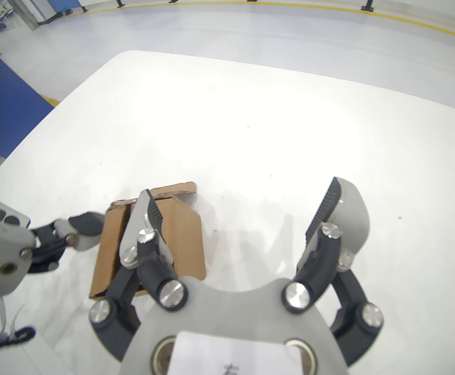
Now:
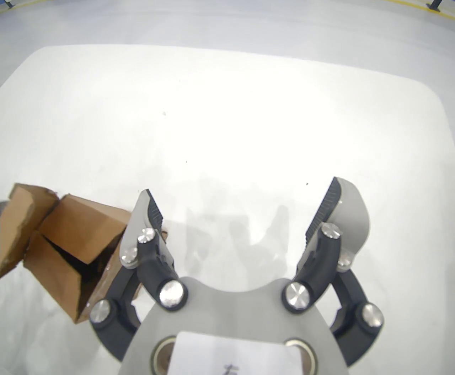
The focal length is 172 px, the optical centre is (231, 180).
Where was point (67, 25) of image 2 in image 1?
[133, 35]
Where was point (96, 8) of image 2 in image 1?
[161, 22]
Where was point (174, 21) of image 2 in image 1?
[230, 40]
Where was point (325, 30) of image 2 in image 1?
[383, 58]
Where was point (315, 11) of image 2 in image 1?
[372, 39]
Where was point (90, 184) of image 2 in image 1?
[174, 182]
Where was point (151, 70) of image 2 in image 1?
[234, 84]
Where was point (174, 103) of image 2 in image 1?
[258, 118]
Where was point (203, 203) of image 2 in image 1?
[290, 220]
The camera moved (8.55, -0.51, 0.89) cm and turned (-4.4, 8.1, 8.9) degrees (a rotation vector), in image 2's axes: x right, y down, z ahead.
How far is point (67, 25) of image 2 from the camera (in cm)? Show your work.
Same point in image 1: (133, 35)
Lens distortion: too large to triangulate
Estimated depth ≈ 189.4 cm
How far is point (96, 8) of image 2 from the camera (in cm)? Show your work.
Same point in image 1: (161, 22)
Lens distortion: too large to triangulate
Estimated depth ≈ 200.4 cm
